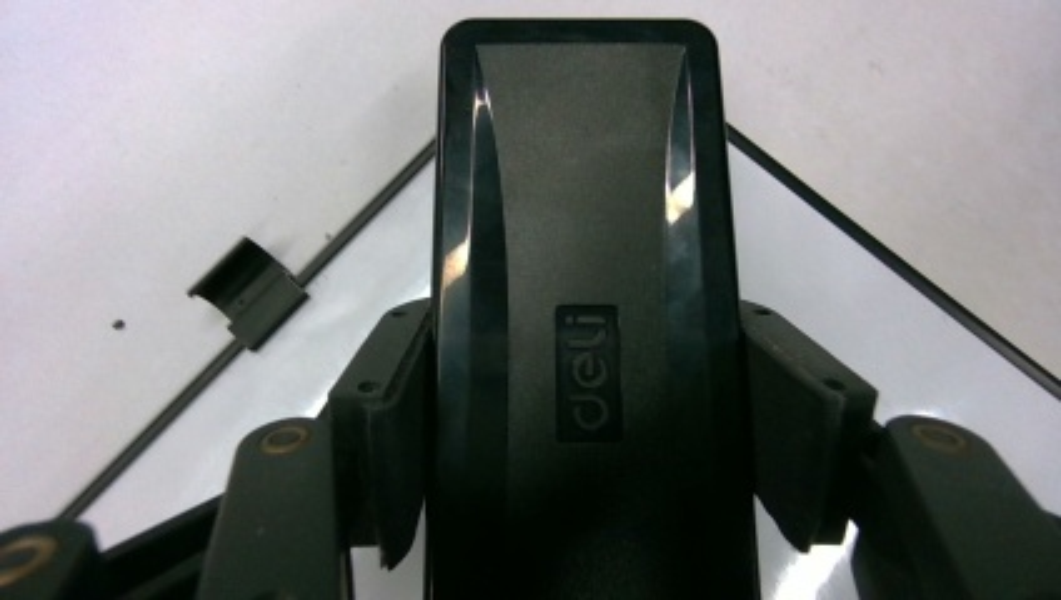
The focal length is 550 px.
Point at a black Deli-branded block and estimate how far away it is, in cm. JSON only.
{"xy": [581, 311], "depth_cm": 7.9}
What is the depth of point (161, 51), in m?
0.132
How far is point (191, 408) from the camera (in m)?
0.113
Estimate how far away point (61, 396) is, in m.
0.117
